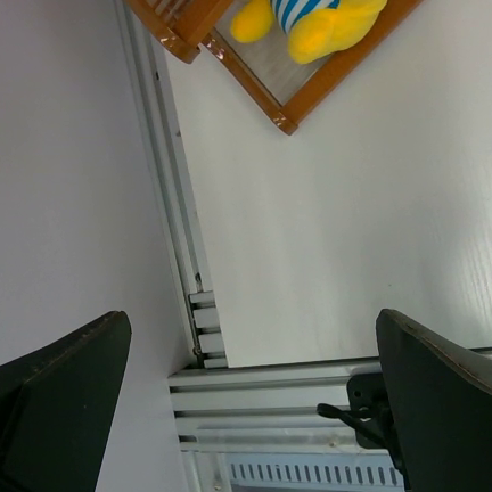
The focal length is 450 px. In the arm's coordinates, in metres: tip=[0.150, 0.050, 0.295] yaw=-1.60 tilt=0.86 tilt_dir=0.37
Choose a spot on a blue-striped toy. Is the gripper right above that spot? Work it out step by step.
Blue-striped toy: pixel (317, 14)
Going straight down, the gripper lands at: (382, 259)
Error right in the image: about -0.035 m
Error up in the image: about 0.184 m
Image right, in the arm's axes = (cos(yaw), sin(yaw)) = (cos(-1.60), sin(-1.60)) = (-0.029, -1.000)
Image up, in the arm's axes = (-sin(yaw), cos(yaw)) = (1.000, -0.029)
Move = error right * image right + error up * image up = -0.035 * (-0.029, -1.000) + 0.184 * (1.000, -0.029) = (0.185, 0.030) m
Goal = tip + move = (0.150, 0.050) + (0.185, 0.030) = (0.335, 0.080) m
Distance to move = sqrt(0.185^2 + 0.030^2) = 0.187 m
Lined up (within 0.02 m)? 0.187 >= 0.02, so no
